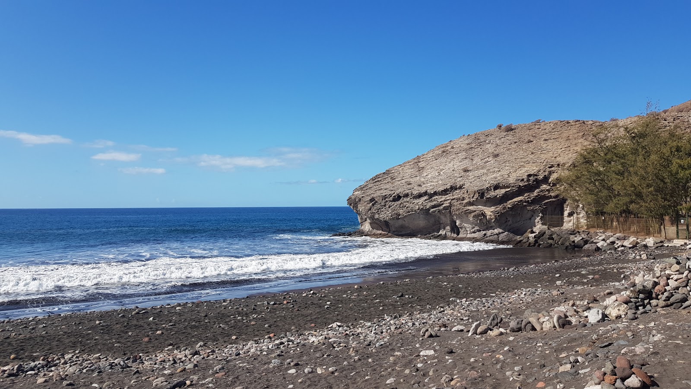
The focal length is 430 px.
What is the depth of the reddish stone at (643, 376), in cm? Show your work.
Edges: (632, 368), (652, 385)
True size ≈ 27.0 cm
Size in pixels = √((652 − 632)² + (385 − 368)²) = 26 px
Distance = focal length × true size / size in pixels = 430 × 27.0 / 26 = 446.5 cm
